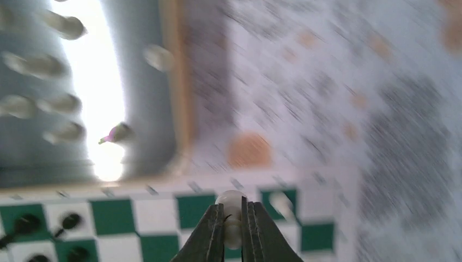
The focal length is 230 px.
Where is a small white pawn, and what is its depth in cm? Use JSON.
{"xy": [68, 25], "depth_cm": 16.5}
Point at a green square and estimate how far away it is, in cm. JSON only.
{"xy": [113, 214], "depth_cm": 20.2}
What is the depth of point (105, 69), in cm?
17.5
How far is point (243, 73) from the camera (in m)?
0.187
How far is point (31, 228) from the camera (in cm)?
19.7
